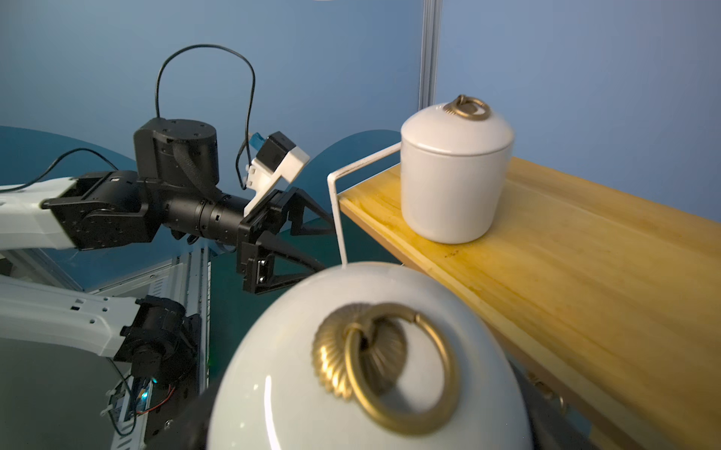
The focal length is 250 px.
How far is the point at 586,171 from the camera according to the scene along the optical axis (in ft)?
1.560

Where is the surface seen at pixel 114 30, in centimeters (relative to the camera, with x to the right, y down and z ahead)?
(-44.3, -30.4, 45.4)

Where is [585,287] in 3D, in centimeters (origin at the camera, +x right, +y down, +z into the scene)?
(14.6, 4.6, 16.3)

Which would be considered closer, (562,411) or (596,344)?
(562,411)

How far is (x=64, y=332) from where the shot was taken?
341mm

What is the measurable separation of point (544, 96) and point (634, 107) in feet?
0.448

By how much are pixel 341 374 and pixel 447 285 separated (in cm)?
13.6

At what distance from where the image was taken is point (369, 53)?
2.160 feet

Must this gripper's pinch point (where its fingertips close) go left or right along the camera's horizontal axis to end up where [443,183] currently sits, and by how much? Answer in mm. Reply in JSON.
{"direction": "right", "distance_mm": 54}

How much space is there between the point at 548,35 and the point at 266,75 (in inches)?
22.49

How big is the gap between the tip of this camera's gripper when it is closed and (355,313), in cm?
4.0

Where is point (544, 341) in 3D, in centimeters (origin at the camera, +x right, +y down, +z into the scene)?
(10.6, 6.9, 14.4)

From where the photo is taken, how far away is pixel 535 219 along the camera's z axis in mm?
208

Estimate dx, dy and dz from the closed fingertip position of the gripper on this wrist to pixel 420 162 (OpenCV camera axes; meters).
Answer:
(0.040, -0.081, 0.071)

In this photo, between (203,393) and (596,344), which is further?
(596,344)

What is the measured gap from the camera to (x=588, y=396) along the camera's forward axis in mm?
124

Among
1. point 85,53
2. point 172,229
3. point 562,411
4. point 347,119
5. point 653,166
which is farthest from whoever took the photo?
point 347,119

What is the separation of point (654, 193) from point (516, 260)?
42.0 cm

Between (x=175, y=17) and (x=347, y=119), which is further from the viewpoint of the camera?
(x=347, y=119)

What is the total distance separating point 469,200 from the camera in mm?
170

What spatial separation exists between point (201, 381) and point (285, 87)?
2.110 ft

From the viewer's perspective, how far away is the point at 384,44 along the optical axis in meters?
0.665

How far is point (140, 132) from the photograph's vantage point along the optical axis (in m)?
0.249

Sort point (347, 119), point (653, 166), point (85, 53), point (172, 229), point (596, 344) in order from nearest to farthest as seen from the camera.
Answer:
1. point (596, 344)
2. point (172, 229)
3. point (653, 166)
4. point (85, 53)
5. point (347, 119)

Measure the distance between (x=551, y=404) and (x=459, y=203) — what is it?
0.389 ft

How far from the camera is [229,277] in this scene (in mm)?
651

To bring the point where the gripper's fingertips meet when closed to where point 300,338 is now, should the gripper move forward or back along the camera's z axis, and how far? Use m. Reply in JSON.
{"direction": "back", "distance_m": 0.032}
